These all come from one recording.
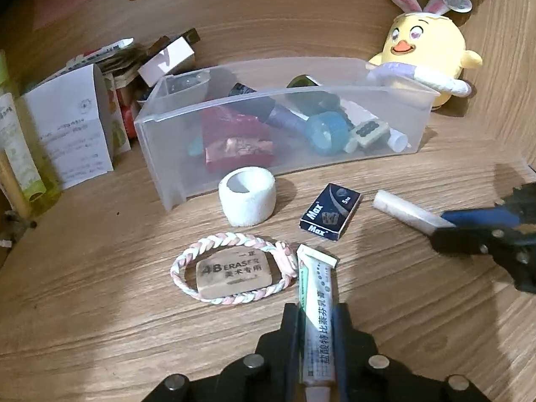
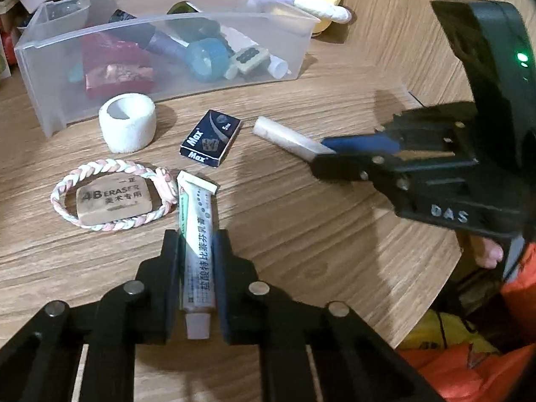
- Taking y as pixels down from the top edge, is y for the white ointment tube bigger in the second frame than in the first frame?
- No
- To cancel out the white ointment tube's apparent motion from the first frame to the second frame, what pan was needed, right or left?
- Left
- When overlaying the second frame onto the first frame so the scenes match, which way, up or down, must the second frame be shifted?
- Down
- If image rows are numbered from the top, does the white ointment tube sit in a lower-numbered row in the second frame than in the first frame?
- Yes
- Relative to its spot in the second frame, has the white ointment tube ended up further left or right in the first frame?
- Right
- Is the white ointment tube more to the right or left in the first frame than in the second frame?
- Right
